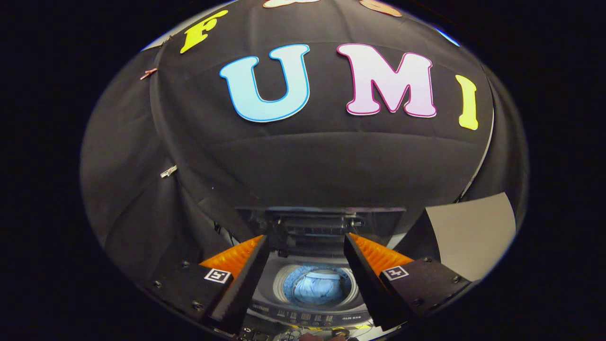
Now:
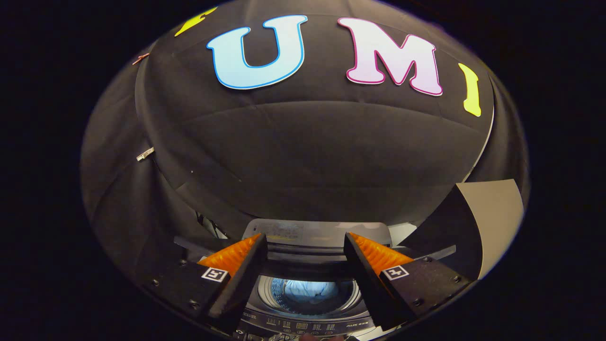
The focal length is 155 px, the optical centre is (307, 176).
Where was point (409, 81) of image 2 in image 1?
[404, 107]
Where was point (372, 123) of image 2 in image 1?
[370, 150]
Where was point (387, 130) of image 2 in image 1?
[383, 155]
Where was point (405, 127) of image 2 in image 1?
[400, 151]
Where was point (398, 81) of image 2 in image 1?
[393, 109]
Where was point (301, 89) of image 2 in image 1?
[309, 122]
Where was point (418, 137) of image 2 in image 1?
[413, 158]
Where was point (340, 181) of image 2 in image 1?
[344, 198]
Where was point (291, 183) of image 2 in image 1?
[303, 200]
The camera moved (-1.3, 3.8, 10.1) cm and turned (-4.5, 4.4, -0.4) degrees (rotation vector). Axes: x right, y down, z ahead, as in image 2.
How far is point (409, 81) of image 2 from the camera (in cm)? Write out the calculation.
Match in image 1: (404, 107)
Lens distortion: too large to triangulate
Estimated depth ≈ 30.7 cm
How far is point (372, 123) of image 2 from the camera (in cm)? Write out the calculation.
Match in image 1: (370, 150)
Lens distortion: too large to triangulate
Estimated depth ≈ 42.9 cm
